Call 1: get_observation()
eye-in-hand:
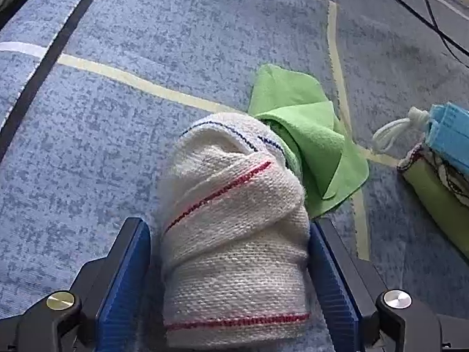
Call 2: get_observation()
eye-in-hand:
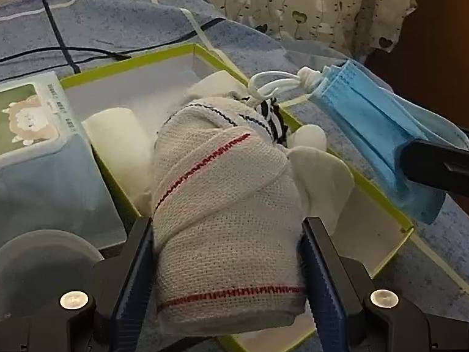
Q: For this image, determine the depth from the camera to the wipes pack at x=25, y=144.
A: 20.3 centimetres
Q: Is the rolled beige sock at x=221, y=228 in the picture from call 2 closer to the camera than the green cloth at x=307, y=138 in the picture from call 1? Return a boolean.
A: true
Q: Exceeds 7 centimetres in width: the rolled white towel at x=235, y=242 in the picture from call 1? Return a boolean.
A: false
